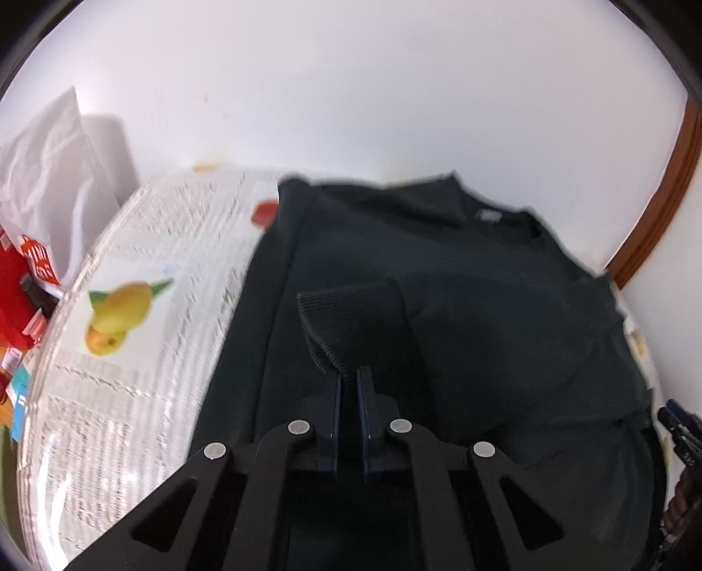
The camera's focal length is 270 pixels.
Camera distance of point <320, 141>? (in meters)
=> 0.282 m
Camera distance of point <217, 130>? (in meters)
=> 0.253 m
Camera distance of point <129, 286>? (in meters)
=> 0.158 m
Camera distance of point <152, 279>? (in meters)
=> 0.167 m
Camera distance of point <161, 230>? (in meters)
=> 0.200 m
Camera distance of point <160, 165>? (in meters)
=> 0.271 m
